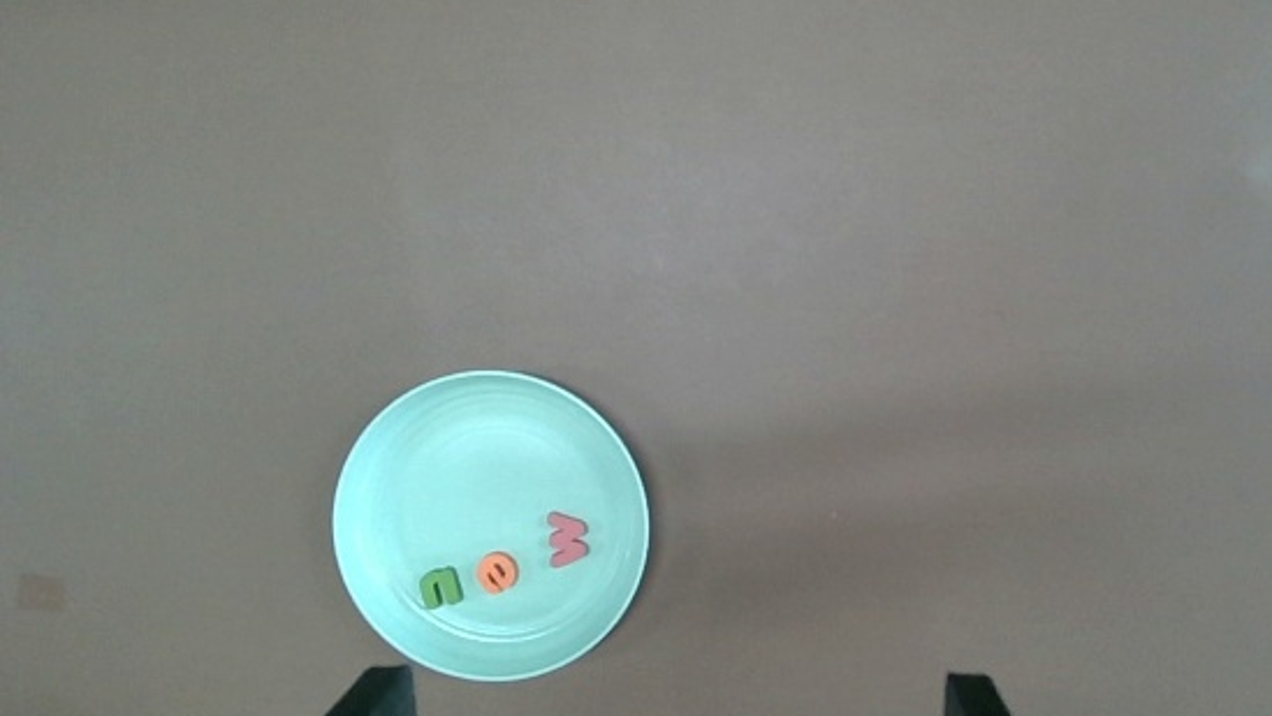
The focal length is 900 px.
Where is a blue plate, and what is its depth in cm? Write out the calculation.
Position in the image: (492, 510)
Edges: (334, 525), (647, 525)
Span in the image = 647 - 334 = 313 px
True span ≈ 19.9 cm
Distance = focal length · true span / span in the image = 900 · 19.9 / 313 = 57.2 cm
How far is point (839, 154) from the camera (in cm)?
57.5
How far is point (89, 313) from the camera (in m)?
0.578
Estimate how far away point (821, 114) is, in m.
0.573
